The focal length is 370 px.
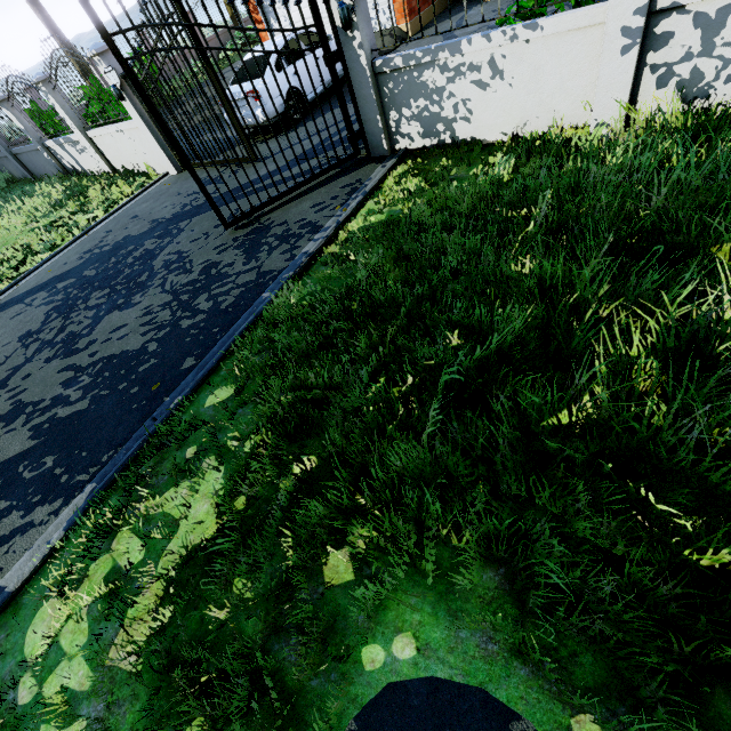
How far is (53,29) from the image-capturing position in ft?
51.5

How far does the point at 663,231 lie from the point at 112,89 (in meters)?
10.6

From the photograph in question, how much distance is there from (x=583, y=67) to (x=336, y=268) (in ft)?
12.1

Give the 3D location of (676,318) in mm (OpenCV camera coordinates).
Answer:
(2126, -324, 2496)

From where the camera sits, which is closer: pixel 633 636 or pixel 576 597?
pixel 633 636

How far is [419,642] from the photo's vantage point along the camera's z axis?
1.93m

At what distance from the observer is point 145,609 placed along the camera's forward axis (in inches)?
98.1

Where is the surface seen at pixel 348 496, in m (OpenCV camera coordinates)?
(-0.11, 0.90, 2.52)

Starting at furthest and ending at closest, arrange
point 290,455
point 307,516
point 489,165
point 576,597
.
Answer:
point 489,165, point 290,455, point 307,516, point 576,597

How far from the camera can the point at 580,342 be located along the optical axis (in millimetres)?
2666

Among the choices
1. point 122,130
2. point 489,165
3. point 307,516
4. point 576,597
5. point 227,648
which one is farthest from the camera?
point 122,130

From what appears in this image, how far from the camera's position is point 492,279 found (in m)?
3.31

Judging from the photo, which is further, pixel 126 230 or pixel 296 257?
pixel 126 230

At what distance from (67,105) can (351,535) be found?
44.4 feet

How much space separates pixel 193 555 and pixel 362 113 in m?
6.39

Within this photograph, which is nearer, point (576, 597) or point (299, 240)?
point (576, 597)

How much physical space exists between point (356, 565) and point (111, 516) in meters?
2.14

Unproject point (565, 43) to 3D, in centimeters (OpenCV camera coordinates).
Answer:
(228, -366, 416)

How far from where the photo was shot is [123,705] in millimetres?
2156

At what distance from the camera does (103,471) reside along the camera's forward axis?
352 cm

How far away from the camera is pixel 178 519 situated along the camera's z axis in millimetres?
2828

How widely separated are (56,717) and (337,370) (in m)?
2.88

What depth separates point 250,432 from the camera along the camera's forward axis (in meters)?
3.15
